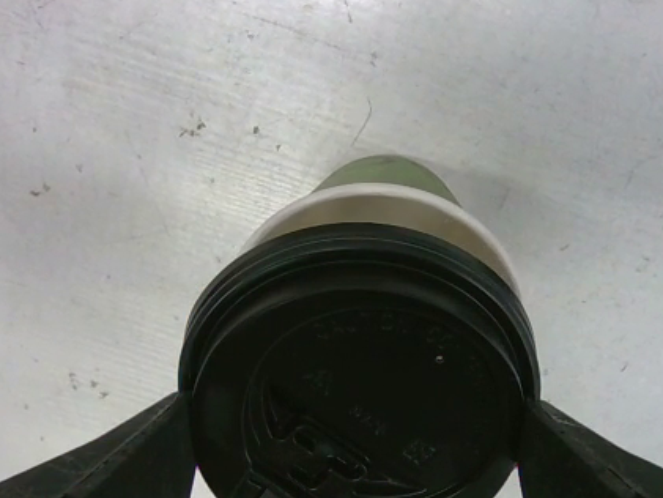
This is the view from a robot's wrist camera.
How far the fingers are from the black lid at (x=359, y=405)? 11 millimetres.
